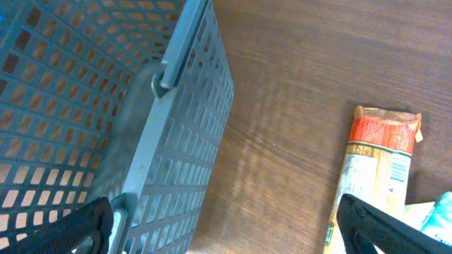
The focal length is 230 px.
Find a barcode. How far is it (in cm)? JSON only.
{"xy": [400, 161], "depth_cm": 32.9}
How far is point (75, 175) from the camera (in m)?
0.407
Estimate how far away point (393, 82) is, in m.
0.389
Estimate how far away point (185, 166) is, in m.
0.250
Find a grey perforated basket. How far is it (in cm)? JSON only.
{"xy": [99, 140], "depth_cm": 44.6}
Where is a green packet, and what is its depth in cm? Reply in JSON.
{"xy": [436, 228], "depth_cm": 29.4}
